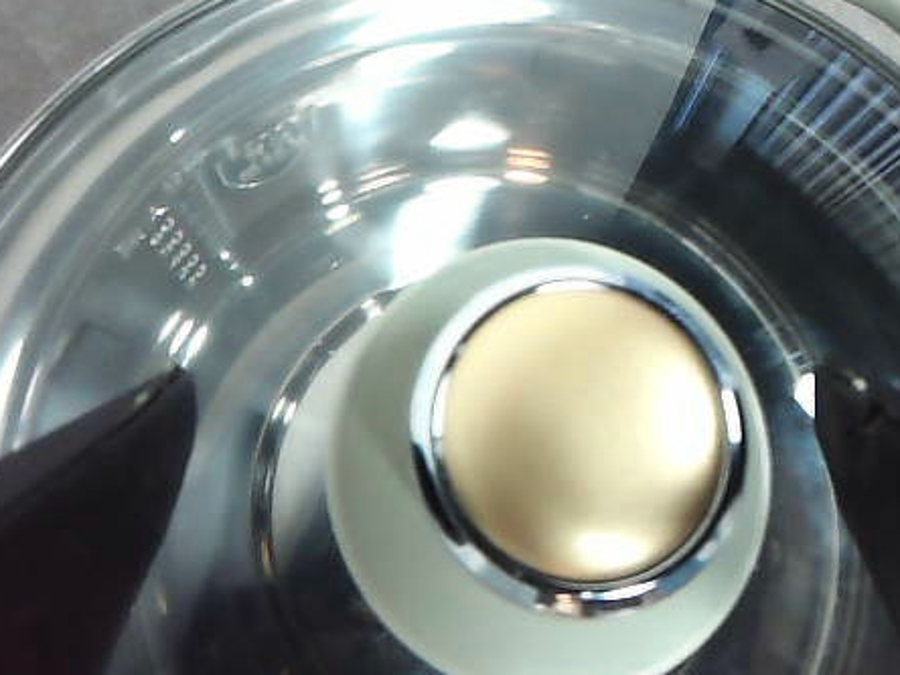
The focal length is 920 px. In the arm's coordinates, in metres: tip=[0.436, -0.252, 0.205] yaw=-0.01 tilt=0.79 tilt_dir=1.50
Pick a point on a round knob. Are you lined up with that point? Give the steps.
Round knob: at (582, 426)
Spot straight below the gripper: (505, 392)
Error right in the image ~ 0.010 m
Error up in the image ~ -0.005 m
Image right, in the arm's axes = (cos(yaw), sin(yaw)) = (cos(-0.01), sin(-0.01)) = (1.000, -0.010)
Image up, in the arm's axes = (-sin(yaw), cos(yaw)) = (0.010, 1.000)
Move = error right * image right + error up * image up = 0.010 * (1.000, -0.010) + (-0.005) * (0.010, 1.000) = (0.010, -0.005) m
New position = tip + move = (0.436, -0.252) + (0.010, -0.005) = (0.446, -0.257) m
Length of the move = sqrt(0.010**2 + (-0.005)**2) = 0.011 m
Lined up (within 0.02 m)? 0.011 < 0.02, so yes
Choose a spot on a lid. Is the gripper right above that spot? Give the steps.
Lid: at (376, 108)
Spot straight below the gripper: (505, 392)
Error right in the image ~ -0.029 m
Error up in the image ~ 0.088 m
Image right, in the arm's axes = (cos(yaw), sin(yaw)) = (cos(-0.01), sin(-0.01)) = (1.000, -0.010)
Image up, in the arm's axes = (-sin(yaw), cos(yaw)) = (0.010, 1.000)
Move = error right * image right + error up * image up = -0.029 * (1.000, -0.010) + 0.088 * (0.010, 1.000) = (-0.028, 0.088) m
New position = tip + move = (0.436, -0.252) + (-0.028, 0.088) = (0.408, -0.164) m
Length of the move = sqrt((-0.028)**2 + 0.088**2) = 0.092 m
Lined up (within 0.02 m)? 0.092 >= 0.02, so no
